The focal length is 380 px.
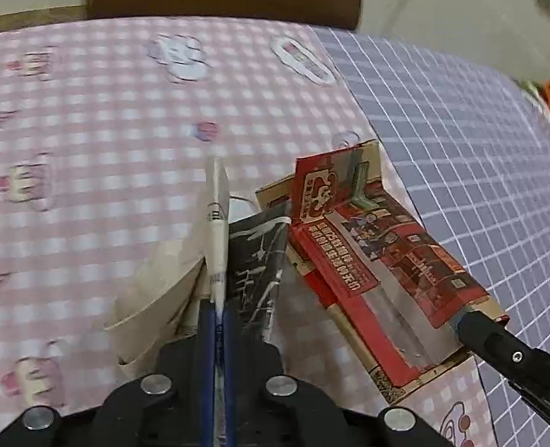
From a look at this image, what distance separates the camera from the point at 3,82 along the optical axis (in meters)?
0.275

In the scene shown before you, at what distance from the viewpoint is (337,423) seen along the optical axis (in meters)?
0.073

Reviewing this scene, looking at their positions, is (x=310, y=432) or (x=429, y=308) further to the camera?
(x=429, y=308)

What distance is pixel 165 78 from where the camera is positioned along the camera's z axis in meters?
0.346

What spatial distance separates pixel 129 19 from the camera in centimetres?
37.2

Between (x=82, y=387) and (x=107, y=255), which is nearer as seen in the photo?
(x=82, y=387)

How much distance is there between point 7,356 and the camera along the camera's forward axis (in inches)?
7.41

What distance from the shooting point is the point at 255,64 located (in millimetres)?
405

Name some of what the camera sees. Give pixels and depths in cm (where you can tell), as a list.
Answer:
- pink-checked cloth (70, 207): 25.2 cm
- folded newspaper (217, 231)

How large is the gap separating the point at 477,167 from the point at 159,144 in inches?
16.83

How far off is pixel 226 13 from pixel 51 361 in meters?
0.465

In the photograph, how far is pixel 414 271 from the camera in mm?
219

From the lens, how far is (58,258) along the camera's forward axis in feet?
0.762

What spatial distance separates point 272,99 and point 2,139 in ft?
0.877

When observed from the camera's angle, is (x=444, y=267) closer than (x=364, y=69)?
Yes

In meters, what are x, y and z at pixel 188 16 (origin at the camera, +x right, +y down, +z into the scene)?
(-0.105, -0.272, 0.435)

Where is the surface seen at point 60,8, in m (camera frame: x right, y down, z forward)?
(-0.962, -1.011, 1.347)

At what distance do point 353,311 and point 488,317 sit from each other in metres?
0.078
